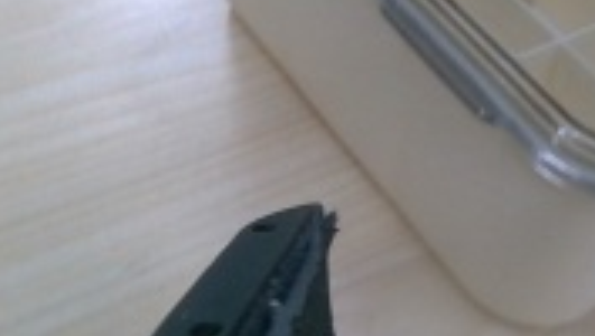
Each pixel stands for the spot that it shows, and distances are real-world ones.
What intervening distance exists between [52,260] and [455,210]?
11.1 cm

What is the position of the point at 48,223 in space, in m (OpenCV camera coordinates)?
(-0.068, 0.016, 0.224)

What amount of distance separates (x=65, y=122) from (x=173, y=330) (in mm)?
186

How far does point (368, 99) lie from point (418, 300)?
0.198 ft

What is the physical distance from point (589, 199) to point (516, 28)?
0.309 ft

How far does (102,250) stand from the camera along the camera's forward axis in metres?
0.220

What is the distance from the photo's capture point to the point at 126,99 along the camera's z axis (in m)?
0.255

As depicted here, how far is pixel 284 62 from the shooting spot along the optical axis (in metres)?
0.258

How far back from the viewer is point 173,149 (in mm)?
242

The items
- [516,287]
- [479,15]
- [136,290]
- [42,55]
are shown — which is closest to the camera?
[516,287]

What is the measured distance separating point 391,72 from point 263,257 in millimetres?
113

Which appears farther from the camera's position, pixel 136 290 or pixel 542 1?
pixel 542 1

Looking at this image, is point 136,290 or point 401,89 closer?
point 401,89

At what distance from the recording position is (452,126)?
6.86 inches

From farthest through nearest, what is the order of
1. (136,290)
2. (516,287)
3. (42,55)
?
1. (42,55)
2. (136,290)
3. (516,287)

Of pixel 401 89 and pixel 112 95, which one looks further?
pixel 112 95

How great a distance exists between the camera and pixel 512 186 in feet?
0.531

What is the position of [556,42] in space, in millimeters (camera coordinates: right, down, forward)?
(77, -38, 208)

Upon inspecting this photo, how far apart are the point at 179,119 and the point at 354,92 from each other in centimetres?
6.3

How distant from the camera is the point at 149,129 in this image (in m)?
0.247

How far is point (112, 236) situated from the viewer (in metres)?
0.222

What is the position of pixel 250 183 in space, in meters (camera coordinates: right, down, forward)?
(-0.013, 0.005, 0.235)

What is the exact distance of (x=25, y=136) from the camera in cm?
24.4
